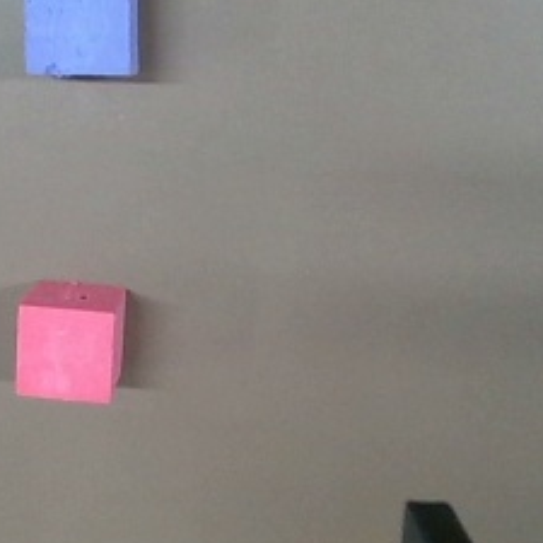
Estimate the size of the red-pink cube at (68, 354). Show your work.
Real size ~ 7.5 cm
Edges: (65, 398), (74, 283)
Apparent size = sqrt((74 - 65)**2 + (398 - 283)**2) = 115 px
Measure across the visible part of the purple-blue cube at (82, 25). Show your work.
Real size ~ 6.5 cm
Edges: (25, 25), (136, 25)
Apparent size = 136 - 25 = 111 px
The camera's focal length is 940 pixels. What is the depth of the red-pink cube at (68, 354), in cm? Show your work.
Depth = focal length * real size / apparent size = 940 * 7.5 / 115 = 61.3 cm
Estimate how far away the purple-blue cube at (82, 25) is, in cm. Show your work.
Depth = focal length * real size / apparent size = 940 * 6.5 / 111 = 55.0 cm
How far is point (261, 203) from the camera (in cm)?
61.6
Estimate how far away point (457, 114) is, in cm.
60.1
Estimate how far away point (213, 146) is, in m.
0.611
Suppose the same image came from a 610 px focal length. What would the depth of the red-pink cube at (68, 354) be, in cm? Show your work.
Depth = focal length * real size / apparent size = 610 * 7.5 / 115 = 39.8 cm
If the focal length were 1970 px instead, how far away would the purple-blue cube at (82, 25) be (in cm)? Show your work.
Depth = focal length * real size / apparent size = 1970 * 6.5 / 111 = 115.4 cm
